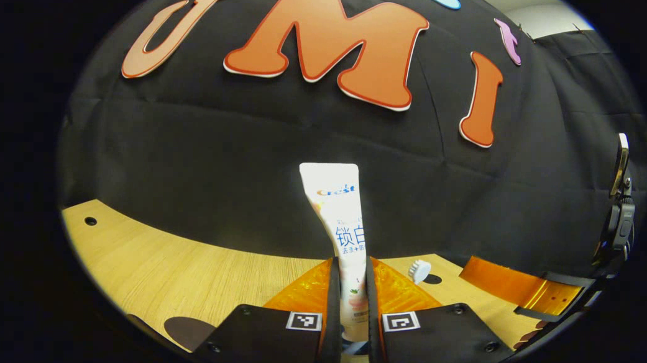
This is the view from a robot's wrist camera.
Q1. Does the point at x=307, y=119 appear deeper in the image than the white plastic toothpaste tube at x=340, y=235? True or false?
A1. True.

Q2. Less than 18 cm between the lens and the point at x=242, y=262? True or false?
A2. False.

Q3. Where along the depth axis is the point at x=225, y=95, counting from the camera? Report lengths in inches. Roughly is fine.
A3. Looks like 11 in.

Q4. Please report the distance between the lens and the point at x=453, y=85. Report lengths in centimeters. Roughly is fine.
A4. It's 34 cm away.

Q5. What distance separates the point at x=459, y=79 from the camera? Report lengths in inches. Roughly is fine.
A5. That's 13 in.

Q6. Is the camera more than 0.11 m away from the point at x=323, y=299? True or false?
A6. False.

